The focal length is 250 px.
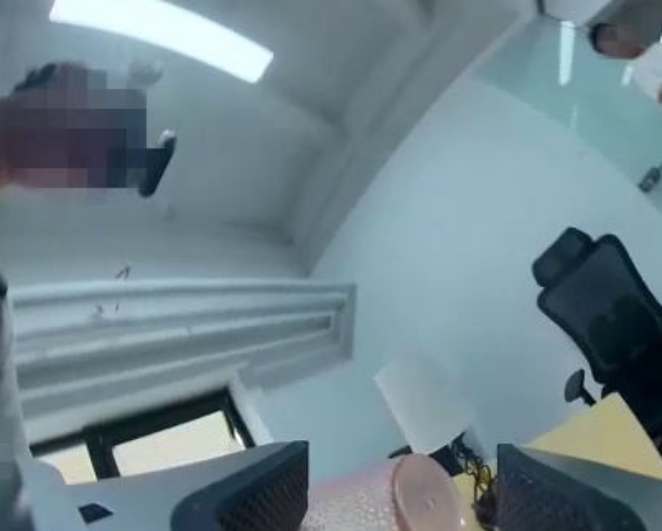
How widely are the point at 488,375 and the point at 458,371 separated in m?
0.209

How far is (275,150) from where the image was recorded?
7.819 feet

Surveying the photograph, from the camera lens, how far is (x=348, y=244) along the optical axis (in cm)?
221.8

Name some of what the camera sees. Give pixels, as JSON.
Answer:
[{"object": "cup", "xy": [368, 528]}]

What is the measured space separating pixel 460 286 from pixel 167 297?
5.506 ft

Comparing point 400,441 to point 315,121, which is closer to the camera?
point 400,441

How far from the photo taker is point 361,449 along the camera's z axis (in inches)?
55.86

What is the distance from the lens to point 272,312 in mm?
1746

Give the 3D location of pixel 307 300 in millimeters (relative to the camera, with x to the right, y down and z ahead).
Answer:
(-185, 264, 1916)

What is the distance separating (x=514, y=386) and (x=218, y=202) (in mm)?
2850

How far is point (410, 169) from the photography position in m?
1.825

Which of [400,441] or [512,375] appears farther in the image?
[400,441]

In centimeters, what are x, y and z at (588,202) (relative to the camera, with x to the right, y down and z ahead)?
(138.8, -46.0, 96.4)

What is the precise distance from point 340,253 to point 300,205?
2.811 ft

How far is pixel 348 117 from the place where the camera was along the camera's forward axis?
7.900 ft

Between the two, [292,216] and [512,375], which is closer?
[512,375]

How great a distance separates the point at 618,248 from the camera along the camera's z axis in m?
0.675

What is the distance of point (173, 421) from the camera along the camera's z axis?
4.229 feet
